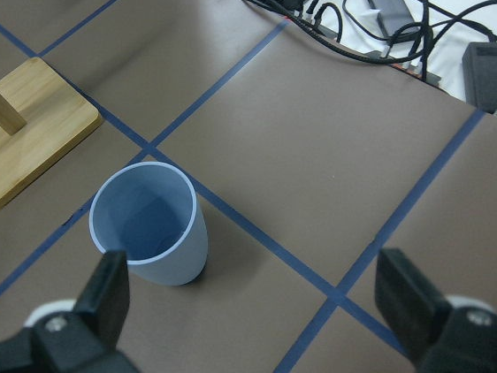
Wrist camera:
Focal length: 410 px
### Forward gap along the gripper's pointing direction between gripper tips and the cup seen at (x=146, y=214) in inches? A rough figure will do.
8 inches.

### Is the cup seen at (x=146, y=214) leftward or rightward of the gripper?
Left.

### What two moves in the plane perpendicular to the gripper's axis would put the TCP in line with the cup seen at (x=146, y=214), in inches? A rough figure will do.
3 inches to the left and 2 inches down.

